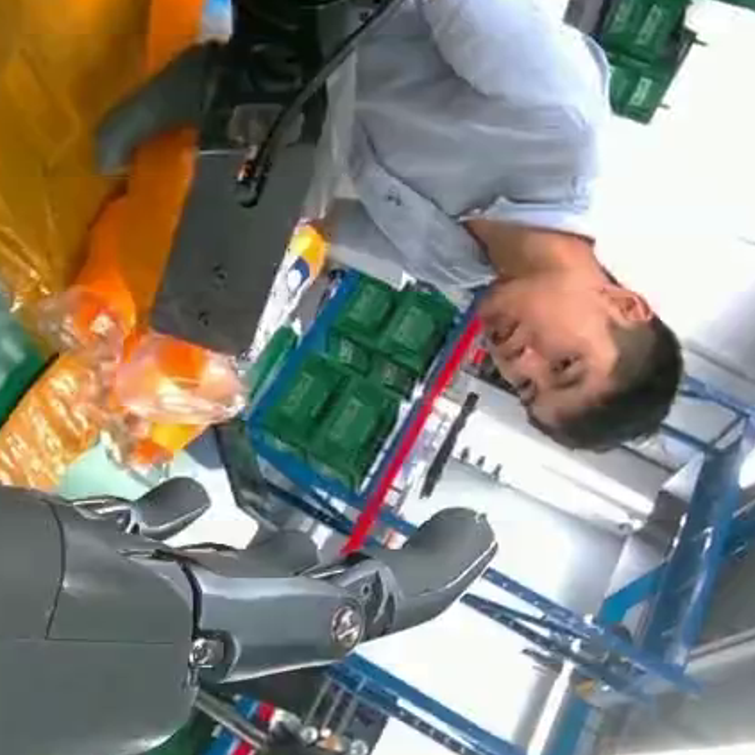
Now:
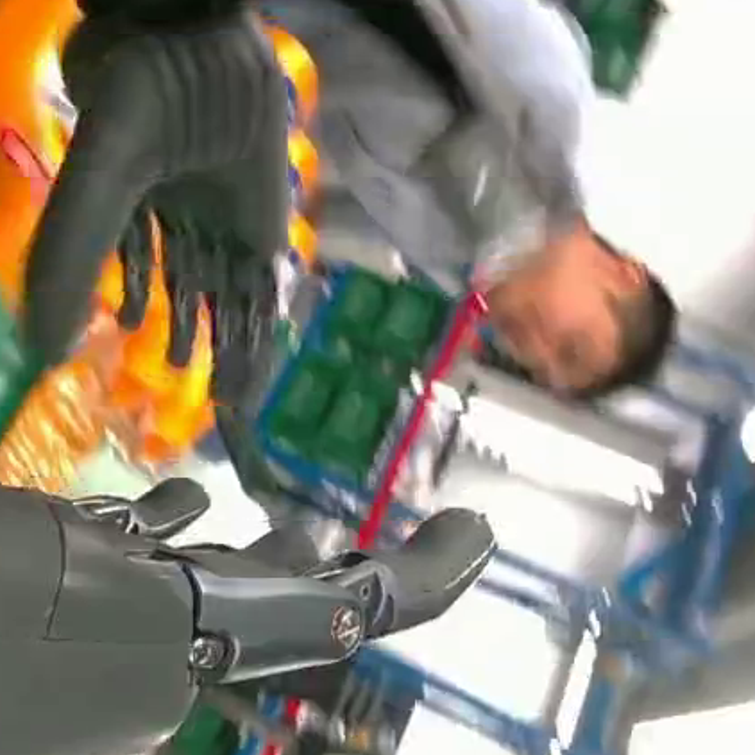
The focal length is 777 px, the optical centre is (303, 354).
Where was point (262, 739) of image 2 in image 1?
[234, 741]
